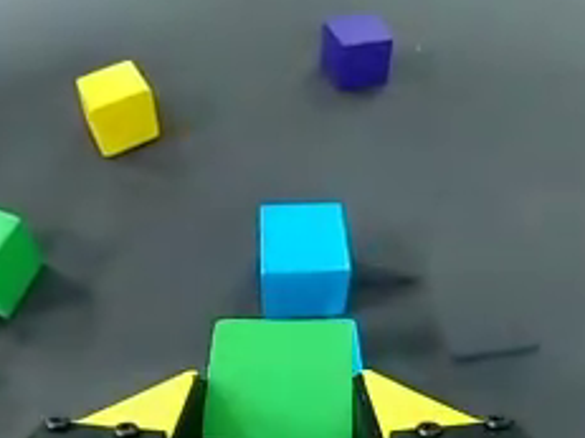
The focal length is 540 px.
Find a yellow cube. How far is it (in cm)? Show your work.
Position in the image: (115, 94)
Edge pixels: (86, 120), (153, 96)
Span in the image = √((153 - 86)² + (120 - 96)²) = 71 px
Physical span ≈ 3.3 cm
Distance = focal length × physical span / span in the image = 540 × 3.3 / 71 = 25.1 cm
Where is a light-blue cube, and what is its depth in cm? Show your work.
Position in the image: (307, 267)
Edge pixels: (259, 260), (350, 260)
Span in the image = 350 - 259 = 91 px
Physical span ≈ 3.0 cm
Distance = focal length × physical span / span in the image = 540 × 3.0 / 91 = 17.8 cm
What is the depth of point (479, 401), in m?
0.169
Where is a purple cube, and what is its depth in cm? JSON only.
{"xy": [358, 44], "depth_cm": 27.1}
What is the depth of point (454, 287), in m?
0.204
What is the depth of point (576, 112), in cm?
28.6
